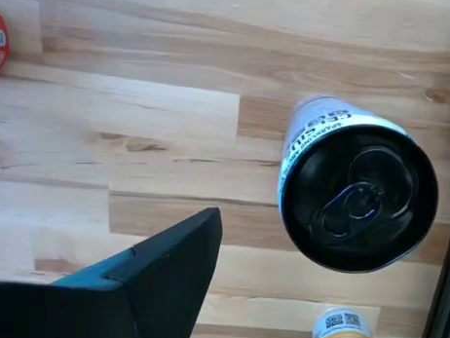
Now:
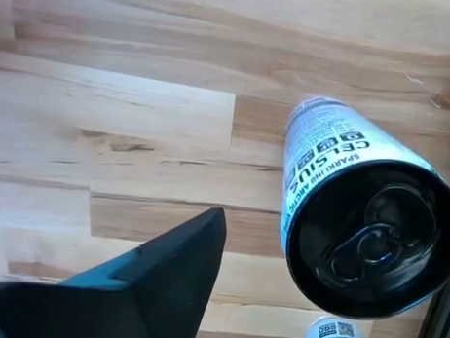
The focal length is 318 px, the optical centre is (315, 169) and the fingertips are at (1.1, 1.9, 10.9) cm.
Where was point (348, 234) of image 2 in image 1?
[334, 193]
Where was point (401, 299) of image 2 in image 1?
[386, 254]
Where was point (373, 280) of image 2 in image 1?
[360, 236]
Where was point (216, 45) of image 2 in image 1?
[221, 50]
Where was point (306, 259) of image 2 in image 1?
[299, 218]
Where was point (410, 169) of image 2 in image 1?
[386, 133]
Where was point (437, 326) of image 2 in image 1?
[441, 319]
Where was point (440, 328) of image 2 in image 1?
[444, 320]
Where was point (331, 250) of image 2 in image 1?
[321, 208]
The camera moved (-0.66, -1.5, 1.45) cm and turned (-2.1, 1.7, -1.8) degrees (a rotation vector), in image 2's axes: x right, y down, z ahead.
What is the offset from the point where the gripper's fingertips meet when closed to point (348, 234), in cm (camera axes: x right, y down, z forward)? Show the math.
Same point in image 1: (334, 193)
Lens distortion: small
Without the rotation = (334, 193) rotated by (2.1, -1.7, 1.8) degrees = (324, 182)
Disparity in y = 182 - 234 = -52 px
Pixels from centre = 182 - 169 = 13 px
Depth = (focal length * move down - pixels from centre * move ahead) / disparity = (318 * (-1.5) - 13 * 1.45) / (-52) = (-477 - 18.85) / (-52) = -495.85 / (-52) = 9.5 cm
Right of the camera = (x - centre x) * depth / focal length = (348 - 315) * 9.5 / 318 = 1.0 cm
Down from the camera = (y - centre y) * depth / focal length = (234 - 169) * 9.5 / 318 = 1.9 cm
Offset = (right, down, depth) - fingertips = (1.0, 1.9, 9.5) - (1.1, 1.9, 10.9) = (-0.1, 0.0, -1.4) cm
Would closing now pinch that exact spot? yes
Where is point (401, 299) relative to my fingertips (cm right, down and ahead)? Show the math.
Same point in image 1: (386, 254)
Lens distortion: small
Without the rotation = (386, 254) rotated by (2.1, -1.7, 1.8) degrees = (373, 243)
Disparity in y = 243 - 299 = -56 px
Pixels from centre = 243 - 169 = 74 px
Depth = (focal length * move down - pixels from centre * move ahead) / disparity = (318 * (-1.5) - 74 * 1.45) / (-56) = (-477 - 107.3) / (-56) = -584.3 / (-56) = 10.4 cm
Right of the camera = (x - centre x) * depth / focal length = (401 - 315) * 10.4 / 318 = 2.8 cm
Down from the camera = (y - centre y) * depth / focal length = (299 - 169) * 10.4 / 318 = 4.3 cm
Offset = (right, down, depth) - fingertips = (2.8, 4.3, 10.4) - (1.1, 1.9, 10.9) = (1.7, 2.4, -0.5) cm
Would closing now pinch that exact spot? no
